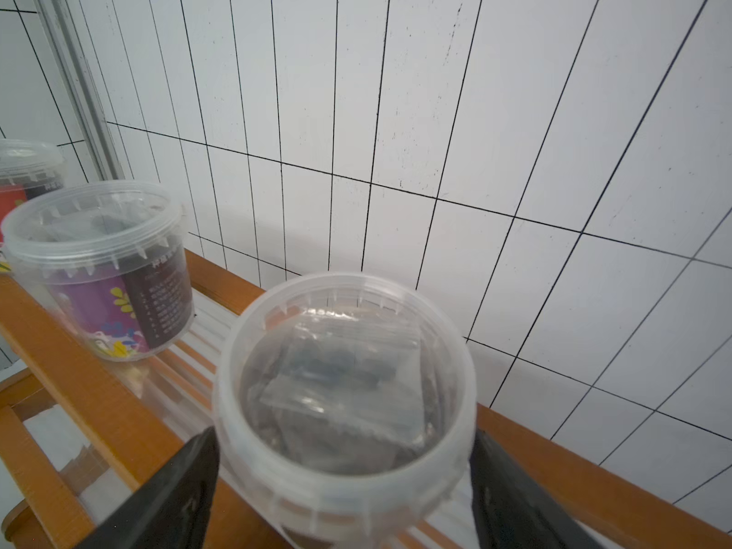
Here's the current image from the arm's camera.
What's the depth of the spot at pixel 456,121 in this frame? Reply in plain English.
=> 29.8 cm.
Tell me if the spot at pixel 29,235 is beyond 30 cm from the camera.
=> No
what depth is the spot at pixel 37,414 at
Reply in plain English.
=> I'd say 25.3 cm.
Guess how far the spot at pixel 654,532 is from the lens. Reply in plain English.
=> 11.7 cm, roughly.
